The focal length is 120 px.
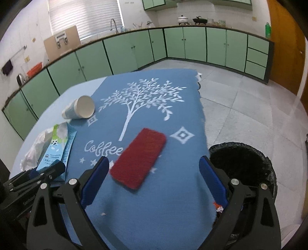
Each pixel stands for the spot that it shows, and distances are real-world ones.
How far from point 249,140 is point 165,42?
2366 millimetres

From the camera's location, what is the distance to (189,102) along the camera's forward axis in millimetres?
215

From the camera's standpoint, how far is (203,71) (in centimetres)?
156.1

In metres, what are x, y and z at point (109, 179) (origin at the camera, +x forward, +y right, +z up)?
(0.131, -0.057, -0.068)

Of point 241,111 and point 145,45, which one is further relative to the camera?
point 145,45

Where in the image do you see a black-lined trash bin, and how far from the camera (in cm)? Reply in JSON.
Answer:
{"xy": [244, 165], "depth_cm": 34.8}

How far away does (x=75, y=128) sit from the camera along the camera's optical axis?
220 mm

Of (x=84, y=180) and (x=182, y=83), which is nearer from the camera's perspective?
(x=84, y=180)

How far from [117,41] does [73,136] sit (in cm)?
179.3

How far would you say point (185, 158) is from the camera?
13.8 centimetres

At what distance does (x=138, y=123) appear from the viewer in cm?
19.8

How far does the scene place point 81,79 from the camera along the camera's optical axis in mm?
1291

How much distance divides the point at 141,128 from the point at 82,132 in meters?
0.13

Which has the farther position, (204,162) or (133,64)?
(133,64)

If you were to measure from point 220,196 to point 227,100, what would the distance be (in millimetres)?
1197

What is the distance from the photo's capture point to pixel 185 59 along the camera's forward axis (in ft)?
6.61

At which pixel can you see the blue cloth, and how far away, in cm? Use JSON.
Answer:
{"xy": [154, 211], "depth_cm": 9.8}

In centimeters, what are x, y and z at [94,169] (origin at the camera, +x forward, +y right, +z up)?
(8.5, -5.1, -3.7)

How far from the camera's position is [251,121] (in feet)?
2.49
